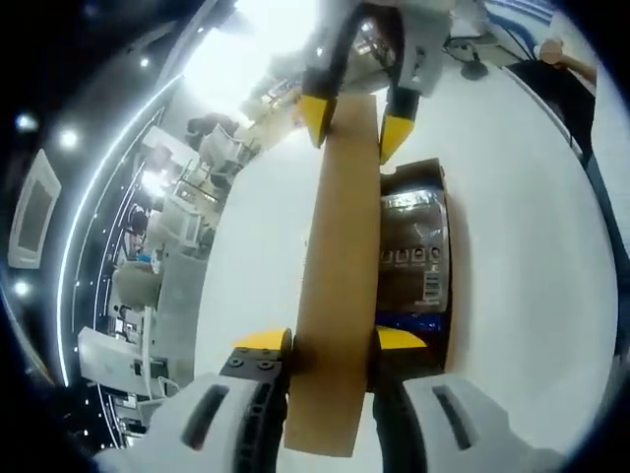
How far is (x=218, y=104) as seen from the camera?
3159 mm

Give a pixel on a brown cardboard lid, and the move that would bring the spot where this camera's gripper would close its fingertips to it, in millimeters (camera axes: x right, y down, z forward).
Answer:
(341, 256), offset (11, -41, -9)

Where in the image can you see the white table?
(522, 227)

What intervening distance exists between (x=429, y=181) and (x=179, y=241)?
234.2 centimetres

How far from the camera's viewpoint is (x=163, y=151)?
94.29 inches

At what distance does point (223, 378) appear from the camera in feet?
0.19

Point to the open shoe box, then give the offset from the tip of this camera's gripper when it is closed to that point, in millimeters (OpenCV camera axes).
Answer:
[445, 267], offset (138, -19, 84)

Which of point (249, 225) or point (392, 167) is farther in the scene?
point (249, 225)

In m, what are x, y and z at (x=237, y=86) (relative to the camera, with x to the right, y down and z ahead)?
(-1.716, -2.978, 2.963)

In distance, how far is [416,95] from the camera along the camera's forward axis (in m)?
0.11

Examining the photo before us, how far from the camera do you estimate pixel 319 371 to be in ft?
0.32

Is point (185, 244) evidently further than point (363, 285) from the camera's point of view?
Yes

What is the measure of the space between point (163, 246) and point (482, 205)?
2662mm

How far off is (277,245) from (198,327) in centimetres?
54.3

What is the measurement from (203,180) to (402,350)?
145.76 inches

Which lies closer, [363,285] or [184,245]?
[363,285]

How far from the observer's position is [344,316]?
0.11 meters

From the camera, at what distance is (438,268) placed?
0.701 feet

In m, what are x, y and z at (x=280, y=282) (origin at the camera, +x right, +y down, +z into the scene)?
(-0.102, 0.094, 0.450)

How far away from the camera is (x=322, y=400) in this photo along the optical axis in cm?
9.1
